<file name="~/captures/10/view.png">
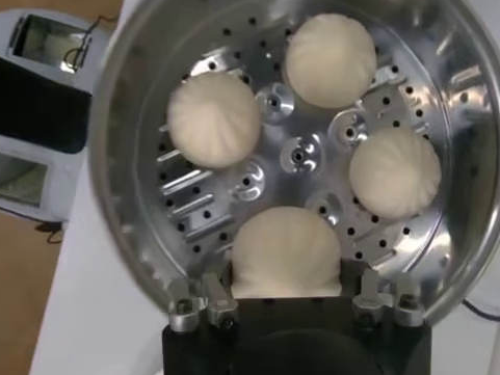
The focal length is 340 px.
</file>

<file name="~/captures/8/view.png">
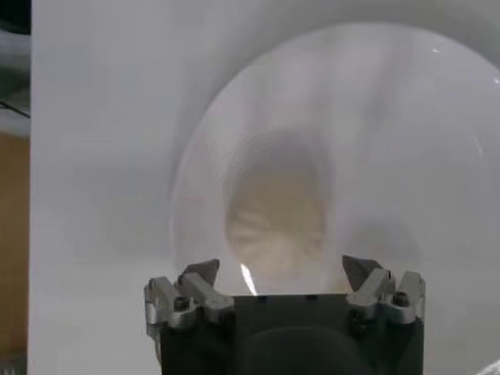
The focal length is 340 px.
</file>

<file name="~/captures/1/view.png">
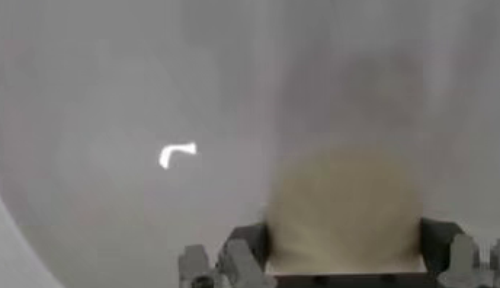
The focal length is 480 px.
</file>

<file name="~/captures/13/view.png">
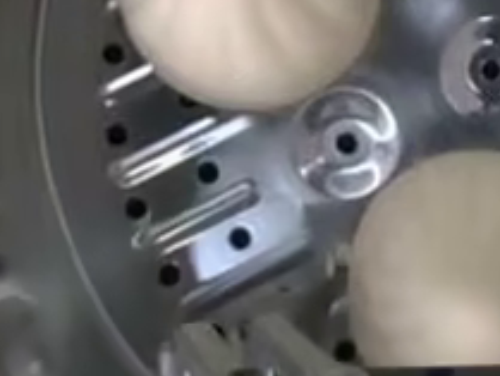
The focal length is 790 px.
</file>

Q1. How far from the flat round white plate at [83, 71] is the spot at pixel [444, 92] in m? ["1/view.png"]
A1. approx. 0.171 m

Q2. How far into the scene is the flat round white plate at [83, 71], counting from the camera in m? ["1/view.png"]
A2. approx. 0.228 m

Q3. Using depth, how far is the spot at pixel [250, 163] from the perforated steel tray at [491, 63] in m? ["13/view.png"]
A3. approx. 0.082 m

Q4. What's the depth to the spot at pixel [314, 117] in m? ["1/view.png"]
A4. approx. 0.235 m

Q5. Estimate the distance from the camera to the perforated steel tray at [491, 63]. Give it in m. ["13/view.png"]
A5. approx. 0.236 m

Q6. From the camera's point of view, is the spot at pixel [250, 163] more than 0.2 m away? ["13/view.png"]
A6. yes

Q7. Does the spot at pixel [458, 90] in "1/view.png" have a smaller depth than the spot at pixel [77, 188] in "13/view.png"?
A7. yes

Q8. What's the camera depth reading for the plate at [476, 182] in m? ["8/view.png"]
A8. approx. 0.277 m

